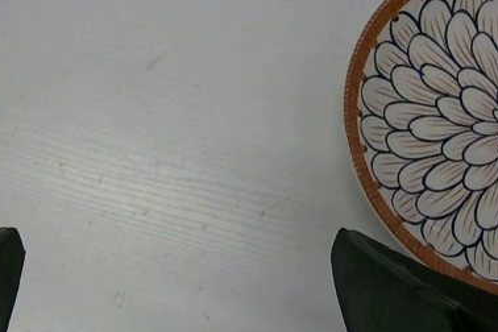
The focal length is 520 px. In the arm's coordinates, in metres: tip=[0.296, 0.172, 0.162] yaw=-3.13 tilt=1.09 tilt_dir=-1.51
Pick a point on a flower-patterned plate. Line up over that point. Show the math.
Flower-patterned plate: pixel (494, 116)
Going straight down, the gripper lands at: (207, 264)
Gap right in the image ~ 0.168 m
Gap up in the image ~ 0.081 m
Image right, in the arm's axes = (cos(yaw), sin(yaw)) = (cos(-3.13), sin(-3.13)) = (-1.000, -0.012)
Image up, in the arm's axes = (-sin(yaw), cos(yaw)) = (0.012, -1.000)
Move = gap right * image right + gap up * image up = 0.168 * (-1.000, -0.012) + 0.081 * (0.012, -1.000) = (-0.167, -0.083) m
New position = tip + move = (0.296, 0.172) + (-0.167, -0.083) = (0.129, 0.089) m
Length of the move = sqrt((-0.167)**2 + (-0.083)**2) = 0.186 m
Lined up before the move (within 0.02 m)? 0.186 >= 0.02, so no
